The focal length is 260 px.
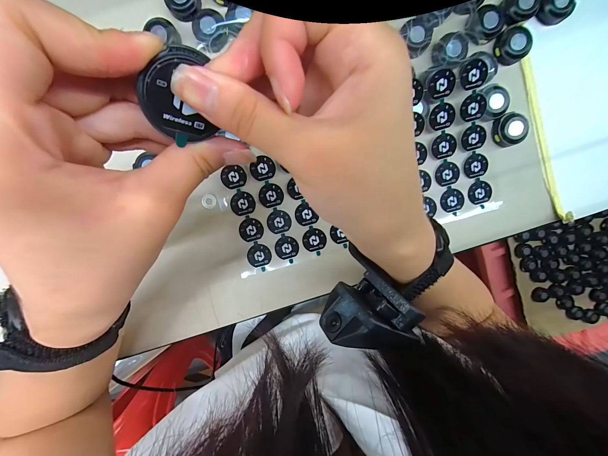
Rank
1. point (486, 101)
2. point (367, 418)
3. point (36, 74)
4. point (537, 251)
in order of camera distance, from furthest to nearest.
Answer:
point (537, 251) → point (486, 101) → point (367, 418) → point (36, 74)

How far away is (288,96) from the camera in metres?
0.08

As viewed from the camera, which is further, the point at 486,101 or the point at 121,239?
the point at 486,101

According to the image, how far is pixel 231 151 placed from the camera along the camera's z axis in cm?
10.8

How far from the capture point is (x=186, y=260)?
0.26m

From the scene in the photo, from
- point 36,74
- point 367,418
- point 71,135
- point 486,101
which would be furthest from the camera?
point 486,101

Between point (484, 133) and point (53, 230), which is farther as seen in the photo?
point (484, 133)

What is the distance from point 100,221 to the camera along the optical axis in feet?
0.27

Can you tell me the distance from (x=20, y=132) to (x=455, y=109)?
0.944ft

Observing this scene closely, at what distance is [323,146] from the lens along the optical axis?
0.09m

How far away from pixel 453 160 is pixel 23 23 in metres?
0.29

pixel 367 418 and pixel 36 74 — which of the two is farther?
pixel 367 418

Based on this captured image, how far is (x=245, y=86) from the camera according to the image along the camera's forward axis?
0.09m

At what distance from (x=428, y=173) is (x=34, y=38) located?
0.27 m

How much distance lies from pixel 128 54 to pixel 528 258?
26.85 inches

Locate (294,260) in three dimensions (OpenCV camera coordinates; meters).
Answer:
(-0.009, 0.034, 0.265)

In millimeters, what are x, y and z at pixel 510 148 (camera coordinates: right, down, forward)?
(205, -79, 257)

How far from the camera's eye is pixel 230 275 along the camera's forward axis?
26.6 cm

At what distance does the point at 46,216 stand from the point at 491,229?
33.0cm

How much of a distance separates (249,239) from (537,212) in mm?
297

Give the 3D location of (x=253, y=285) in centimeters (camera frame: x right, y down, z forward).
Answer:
(-5.2, 5.9, 26.5)

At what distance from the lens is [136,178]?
90 millimetres

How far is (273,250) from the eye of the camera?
0.26 meters
